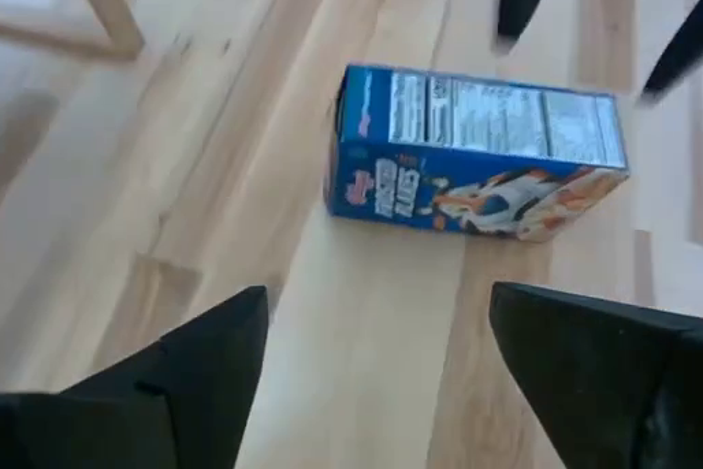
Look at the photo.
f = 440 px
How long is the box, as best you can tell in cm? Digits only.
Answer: 12.3
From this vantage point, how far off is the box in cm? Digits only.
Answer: 18.2
